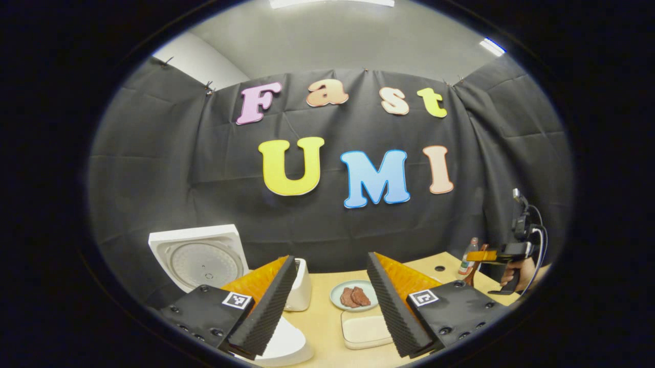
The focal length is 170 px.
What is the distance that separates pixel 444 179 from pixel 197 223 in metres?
1.374

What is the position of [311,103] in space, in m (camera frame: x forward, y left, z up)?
(0.718, 0.077, 0.472)

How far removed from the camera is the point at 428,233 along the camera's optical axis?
0.703 meters

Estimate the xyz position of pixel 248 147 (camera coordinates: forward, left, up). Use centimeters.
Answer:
(71.2, 38.2, 21.8)

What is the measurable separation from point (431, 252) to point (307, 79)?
50.50 inches

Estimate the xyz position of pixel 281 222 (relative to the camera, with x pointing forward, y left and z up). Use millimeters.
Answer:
(734, 215, -192)

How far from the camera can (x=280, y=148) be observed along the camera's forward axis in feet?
2.339

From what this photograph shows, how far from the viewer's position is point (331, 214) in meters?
0.745

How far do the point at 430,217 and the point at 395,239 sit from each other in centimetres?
22.5

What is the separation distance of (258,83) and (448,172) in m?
1.171

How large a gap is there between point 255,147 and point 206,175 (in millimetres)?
328

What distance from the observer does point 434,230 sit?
0.698 m

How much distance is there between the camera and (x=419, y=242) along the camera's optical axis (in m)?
0.715

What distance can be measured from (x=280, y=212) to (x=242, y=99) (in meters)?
0.731

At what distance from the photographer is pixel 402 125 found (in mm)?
710

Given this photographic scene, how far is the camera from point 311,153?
28.43 inches

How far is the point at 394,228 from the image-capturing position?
0.762 meters

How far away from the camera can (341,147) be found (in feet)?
2.402
